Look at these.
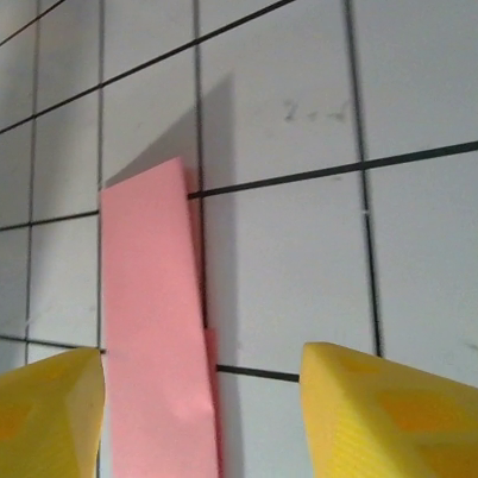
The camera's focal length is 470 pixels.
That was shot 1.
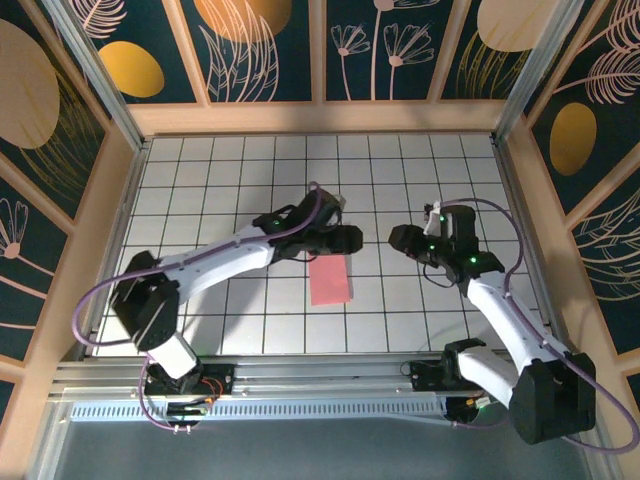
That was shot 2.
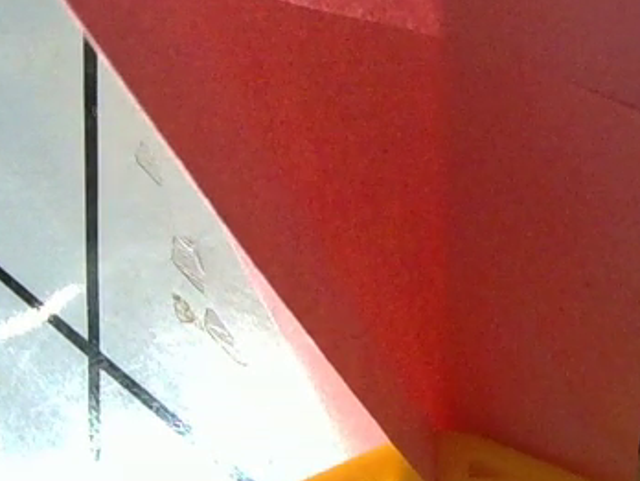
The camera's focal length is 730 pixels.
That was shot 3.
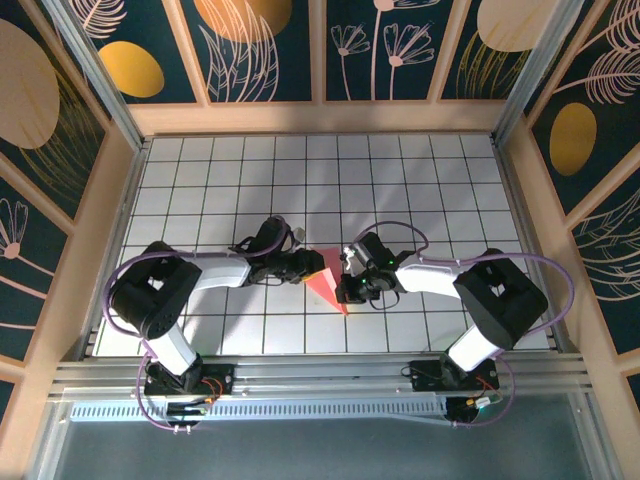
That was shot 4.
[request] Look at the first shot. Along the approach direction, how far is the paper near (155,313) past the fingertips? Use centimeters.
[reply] Something like 16.7 cm.
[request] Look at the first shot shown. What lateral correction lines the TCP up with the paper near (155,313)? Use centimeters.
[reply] 2.4 cm to the left.
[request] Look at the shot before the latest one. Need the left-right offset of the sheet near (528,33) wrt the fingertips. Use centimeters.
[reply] Maybe 0.9 cm to the right.
